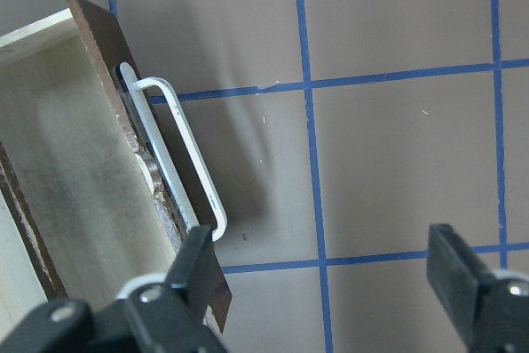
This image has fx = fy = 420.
What vertical jog, in the tool frame, puts the fingertips in line with the long white bar handle?
(a) up 1.6 inches
(b) down 1.6 inches
a

Does the long white bar handle appear on the left or right relative to the tool tip?
(a) right
(b) left
b

How much reach is still needed along the approach axis to get level with the long white bar handle?
(a) 8.8 inches
(b) 17.8 inches
a

